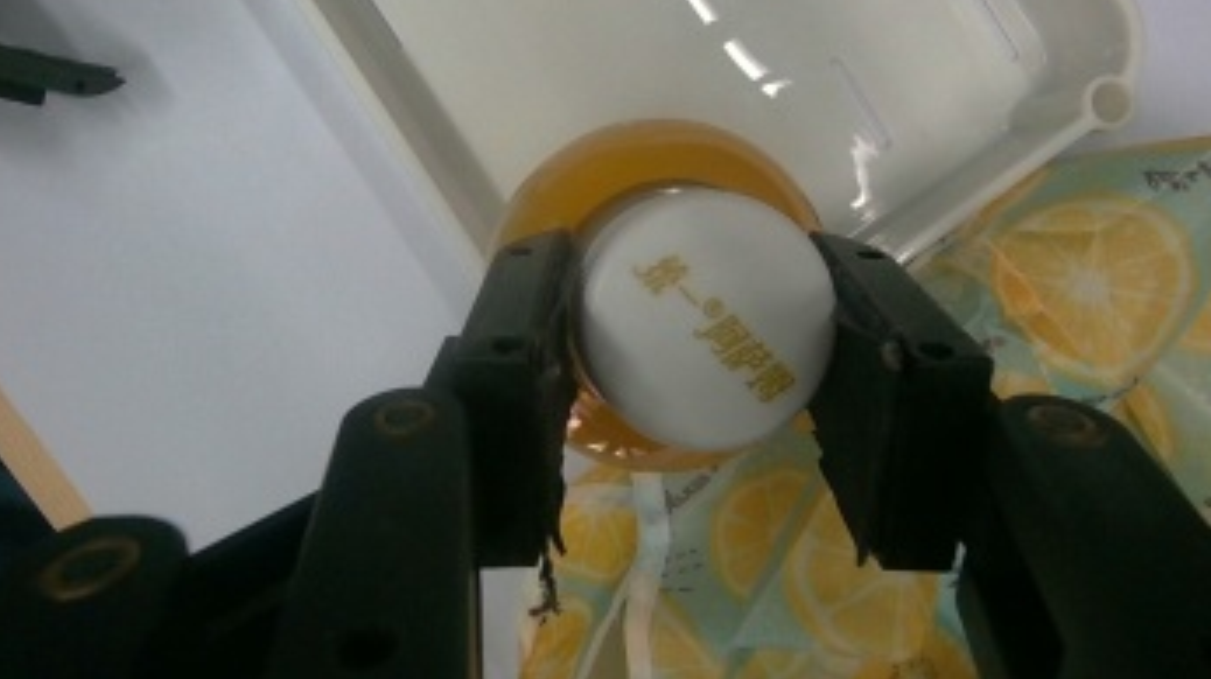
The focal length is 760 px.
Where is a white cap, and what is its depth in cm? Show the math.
Pixel: (708, 316)
Endpoints: (707, 187), (707, 449)
Size in the image = 449 − 187 = 262 px
Physical size ≈ 3.2 cm
Distance from the camera = focal length × physical size / size in the image = 760 × 3.2 / 262 = 9.3 cm
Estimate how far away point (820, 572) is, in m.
0.175
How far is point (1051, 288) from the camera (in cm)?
20.1
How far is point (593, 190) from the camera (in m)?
0.128
